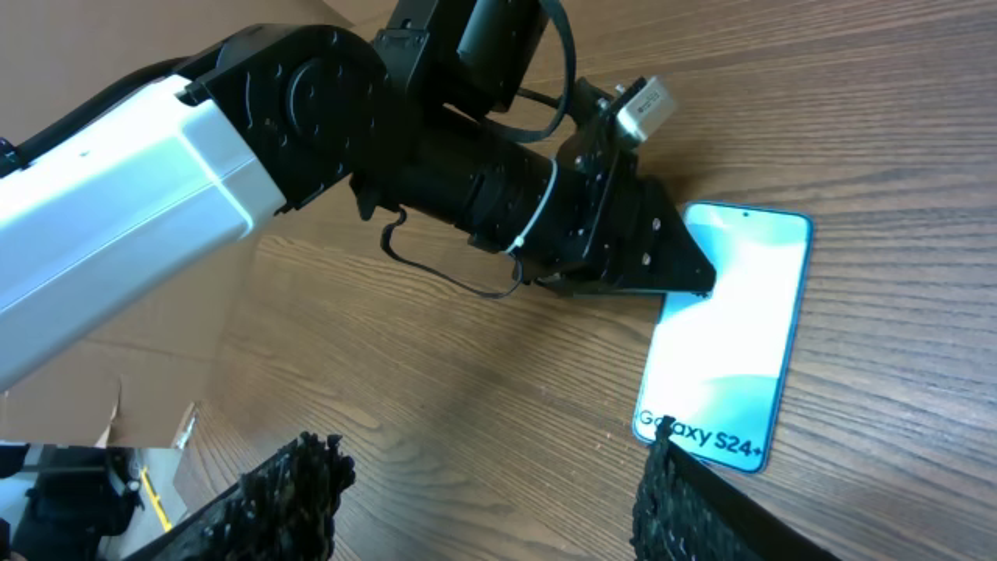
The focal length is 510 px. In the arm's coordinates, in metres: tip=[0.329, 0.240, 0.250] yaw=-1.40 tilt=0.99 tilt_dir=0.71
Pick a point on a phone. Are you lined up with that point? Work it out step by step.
Phone: at (718, 357)
Spot straight below the gripper: (782, 472)
Error right in the picture ≈ -0.023 m
Error up in the picture ≈ 0.068 m
Picture right, in the arm's axes = (cos(yaw), sin(yaw)) = (cos(-1.40), sin(-1.40)) = (0.170, -0.985)
Picture up, in the arm's axes = (-sin(yaw), cos(yaw)) = (0.985, 0.170)
Move = error right × picture right + error up × picture up = -0.023 × (0.170, -0.985) + 0.068 × (0.985, 0.170) = (0.063, 0.034) m
New position = tip + move = (0.329, 0.240) + (0.063, 0.034) = (0.392, 0.274) m
Distance to move = √(0.063² + 0.034²) = 0.072 m
Lined up (within 0.02 m)? 0.072 ≥ 0.02, so no
